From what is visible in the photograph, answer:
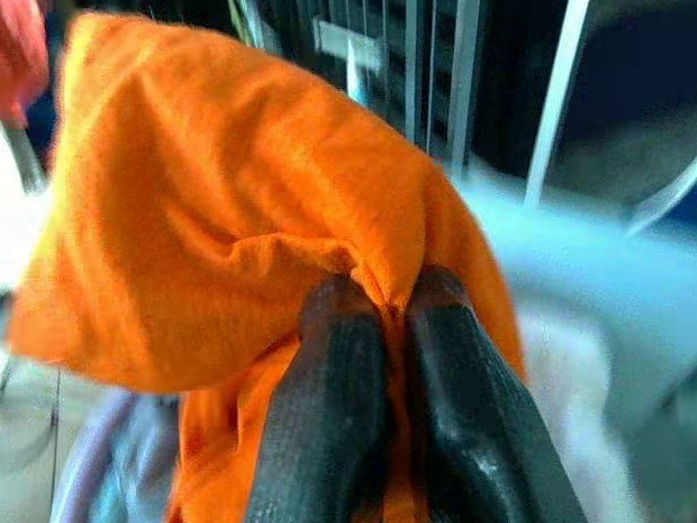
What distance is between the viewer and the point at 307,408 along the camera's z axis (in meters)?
0.060

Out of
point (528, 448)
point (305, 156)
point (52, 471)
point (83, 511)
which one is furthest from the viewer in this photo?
point (52, 471)

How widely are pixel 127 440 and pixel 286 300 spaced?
9.67 inches

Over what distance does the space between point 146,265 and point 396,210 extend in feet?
0.193

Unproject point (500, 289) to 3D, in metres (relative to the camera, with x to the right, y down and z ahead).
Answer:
(0.036, 0.007, 0.107)

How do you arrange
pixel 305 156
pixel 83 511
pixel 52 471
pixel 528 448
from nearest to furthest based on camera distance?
pixel 528 448
pixel 305 156
pixel 83 511
pixel 52 471

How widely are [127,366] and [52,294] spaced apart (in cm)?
2.4

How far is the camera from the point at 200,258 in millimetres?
104

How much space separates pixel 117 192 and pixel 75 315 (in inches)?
1.24

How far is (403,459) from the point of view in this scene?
0.070 m

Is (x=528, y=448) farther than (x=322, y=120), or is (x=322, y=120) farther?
(x=322, y=120)

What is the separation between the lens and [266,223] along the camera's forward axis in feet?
0.323

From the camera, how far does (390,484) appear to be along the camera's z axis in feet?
0.229

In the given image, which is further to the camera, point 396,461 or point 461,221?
point 461,221

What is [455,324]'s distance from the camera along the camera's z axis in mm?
68

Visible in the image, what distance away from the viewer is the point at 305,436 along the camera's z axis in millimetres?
58

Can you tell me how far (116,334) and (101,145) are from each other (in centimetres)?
4.3

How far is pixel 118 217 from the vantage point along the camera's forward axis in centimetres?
10.3

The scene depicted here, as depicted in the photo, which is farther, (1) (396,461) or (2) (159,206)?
(2) (159,206)

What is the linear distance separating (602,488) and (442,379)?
221mm

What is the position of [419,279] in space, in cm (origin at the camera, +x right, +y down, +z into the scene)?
(1.3, 0.3, 8.1)

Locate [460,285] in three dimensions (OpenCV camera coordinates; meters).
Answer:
(0.020, 0.004, 0.081)

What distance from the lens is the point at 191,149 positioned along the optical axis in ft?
0.327
